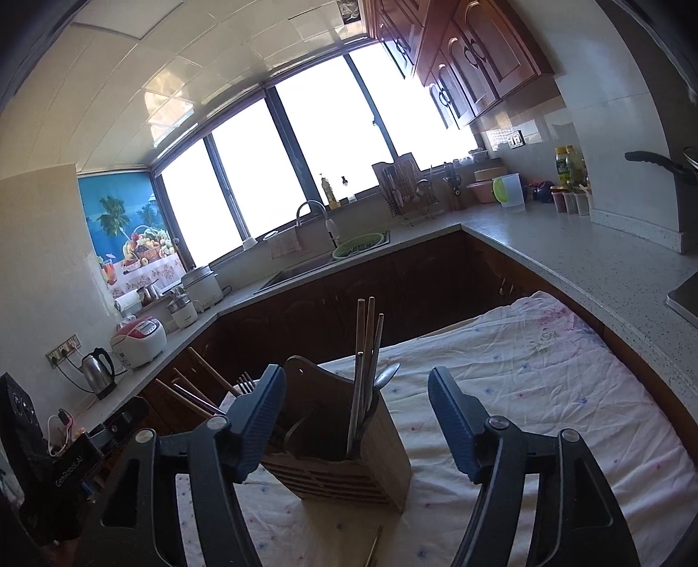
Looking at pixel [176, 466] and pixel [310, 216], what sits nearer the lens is pixel [176, 466].
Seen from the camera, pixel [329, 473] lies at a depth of 8 inches.
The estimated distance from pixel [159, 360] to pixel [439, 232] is 54 inches.
